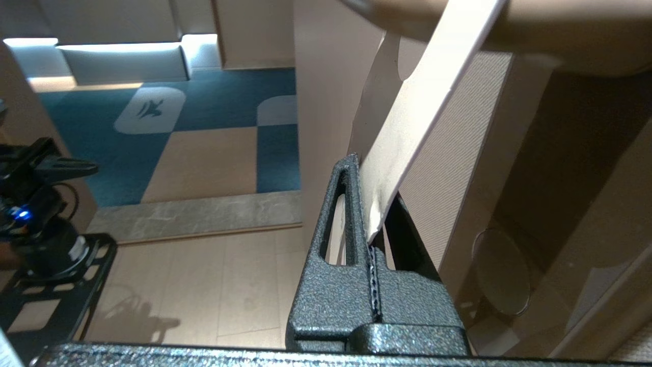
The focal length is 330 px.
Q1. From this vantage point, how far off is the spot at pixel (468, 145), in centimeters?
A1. around 19 centimeters

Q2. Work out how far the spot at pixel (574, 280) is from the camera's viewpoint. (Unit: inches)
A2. around 4 inches

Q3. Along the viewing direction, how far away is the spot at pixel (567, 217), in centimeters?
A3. around 10 centimeters

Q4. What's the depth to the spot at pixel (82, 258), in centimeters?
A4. around 58 centimeters

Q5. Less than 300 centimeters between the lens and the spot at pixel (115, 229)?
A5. yes

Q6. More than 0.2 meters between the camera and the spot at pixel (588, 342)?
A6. no

